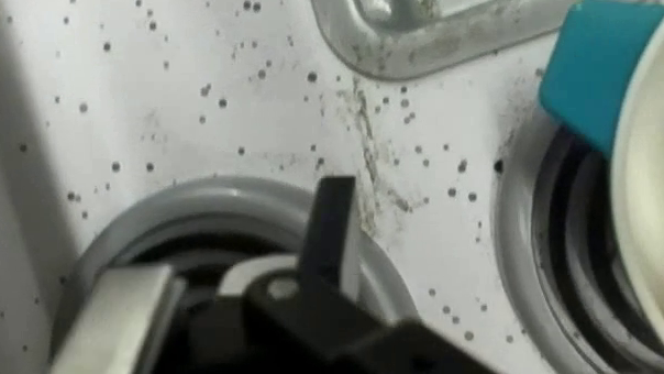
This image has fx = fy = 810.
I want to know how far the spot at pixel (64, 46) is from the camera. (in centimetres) 32.9 centimetres
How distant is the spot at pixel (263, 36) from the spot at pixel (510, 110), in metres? 0.097 metres
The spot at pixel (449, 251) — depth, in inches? 11.4 inches
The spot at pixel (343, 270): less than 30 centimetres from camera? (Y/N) Y
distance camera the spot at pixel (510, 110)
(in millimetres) 275 millimetres
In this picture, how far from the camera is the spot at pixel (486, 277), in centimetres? 28.5 centimetres
